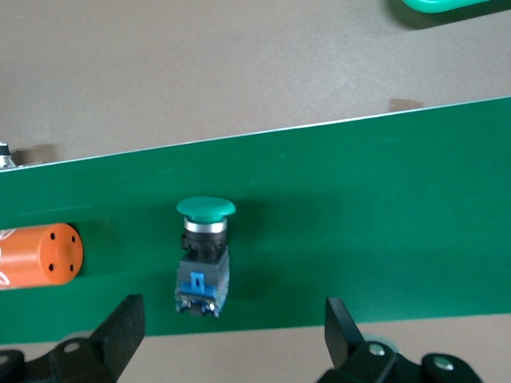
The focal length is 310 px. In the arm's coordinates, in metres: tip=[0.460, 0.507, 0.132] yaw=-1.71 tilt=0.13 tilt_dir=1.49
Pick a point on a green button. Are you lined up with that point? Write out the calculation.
Green button: at (201, 209)
Going straight down, the gripper lands at: (254, 261)
Error right in the image: about -0.031 m
Error up in the image: about 0.044 m
Image right, in the arm's axes = (cos(yaw), sin(yaw)) = (cos(-1.71), sin(-1.71)) = (-0.139, -0.990)
Image up, in the arm's axes = (-sin(yaw), cos(yaw)) = (0.990, -0.139)
Move = error right * image right + error up * image up = -0.031 * (-0.139, -0.990) + 0.044 * (0.990, -0.139) = (0.048, 0.025) m
New position = tip + move = (0.460, 0.507) + (0.048, 0.025) = (0.508, 0.532) m
Distance to move = sqrt(0.048^2 + 0.025^2) = 0.054 m
Lined up (within 0.02 m)? 0.054 >= 0.02, so no
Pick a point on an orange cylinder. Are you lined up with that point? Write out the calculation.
Orange cylinder: at (40, 255)
Going straight down, the gripper lands at: (254, 261)
Error right in the image: about -0.141 m
Error up in the image: about 0.014 m
Image right, in the arm's axes = (cos(yaw), sin(yaw)) = (cos(-1.71), sin(-1.71)) = (-0.139, -0.990)
Image up, in the arm's axes = (-sin(yaw), cos(yaw)) = (0.990, -0.139)
Move = error right * image right + error up * image up = -0.141 * (-0.139, -0.990) + 0.014 * (0.990, -0.139) = (0.033, 0.138) m
New position = tip + move = (0.460, 0.507) + (0.033, 0.138) = (0.493, 0.645) m
Distance to move = sqrt(0.033^2 + 0.138^2) = 0.142 m
Lined up (within 0.02 m)? 0.142 >= 0.02, so no
